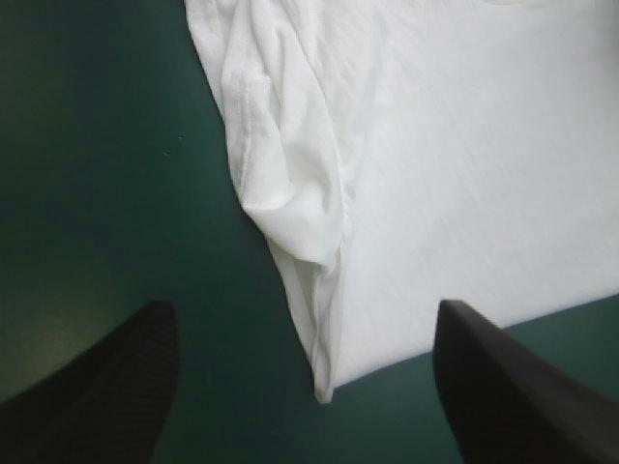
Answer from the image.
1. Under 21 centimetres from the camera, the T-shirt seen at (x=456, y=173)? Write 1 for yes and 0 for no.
0
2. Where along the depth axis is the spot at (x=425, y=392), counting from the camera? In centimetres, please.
28.7 centimetres
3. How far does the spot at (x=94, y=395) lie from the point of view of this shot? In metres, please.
0.077 metres
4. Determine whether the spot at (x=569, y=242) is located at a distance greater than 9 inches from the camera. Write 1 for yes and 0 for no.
1
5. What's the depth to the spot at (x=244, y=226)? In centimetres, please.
29.5 centimetres
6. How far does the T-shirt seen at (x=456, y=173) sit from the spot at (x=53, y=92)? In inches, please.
10.1 inches
